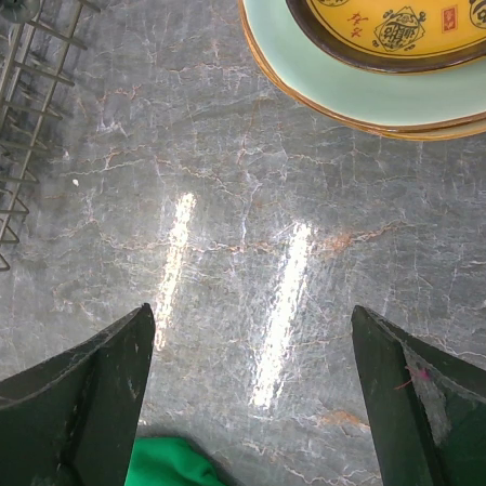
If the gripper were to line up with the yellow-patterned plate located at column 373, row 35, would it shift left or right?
Right
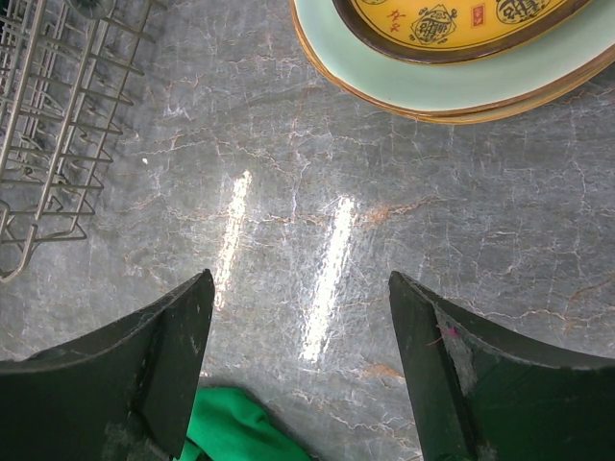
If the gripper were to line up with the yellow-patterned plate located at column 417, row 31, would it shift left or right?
Right
